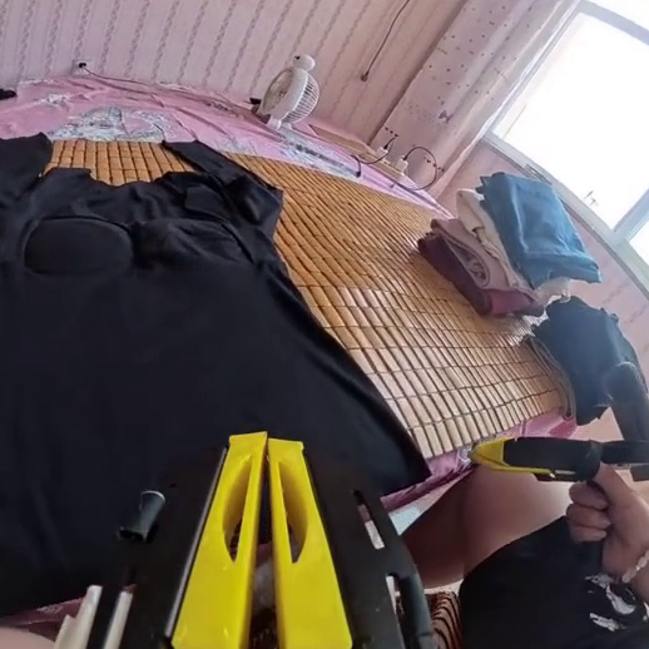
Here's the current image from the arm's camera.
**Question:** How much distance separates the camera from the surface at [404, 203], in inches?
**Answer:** 65.2

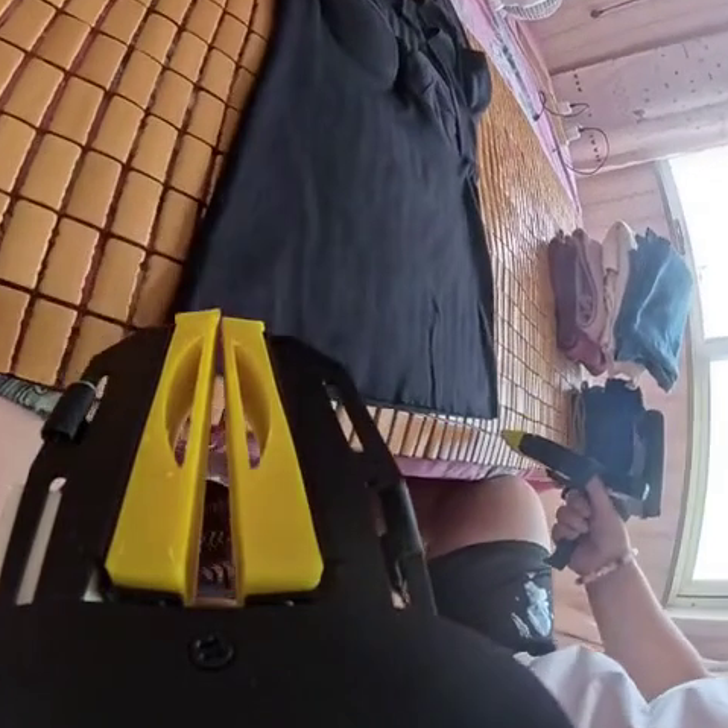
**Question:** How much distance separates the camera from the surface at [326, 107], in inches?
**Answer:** 16.7

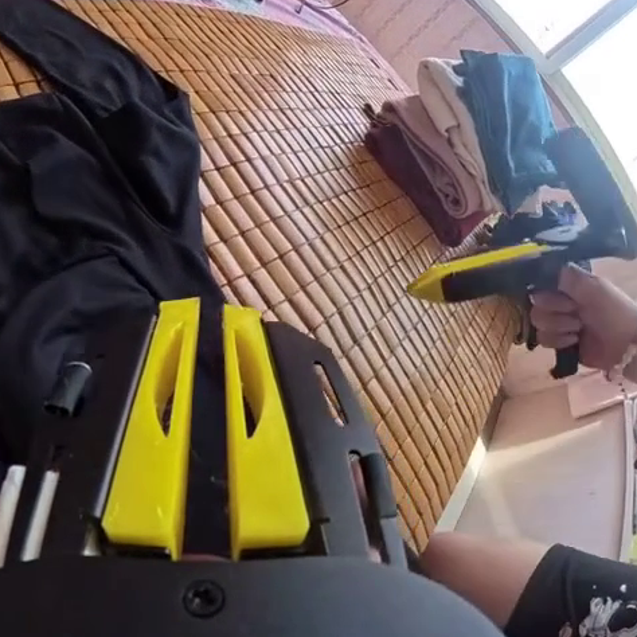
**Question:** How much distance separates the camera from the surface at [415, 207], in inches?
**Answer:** 35.5

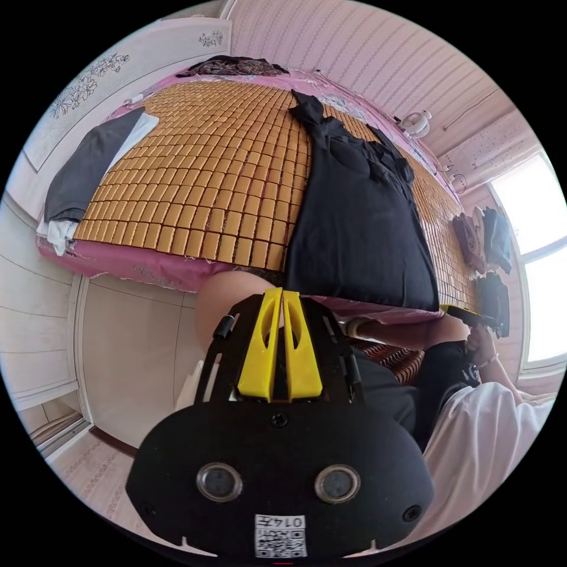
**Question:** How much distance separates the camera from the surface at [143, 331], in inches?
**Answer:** 32.0

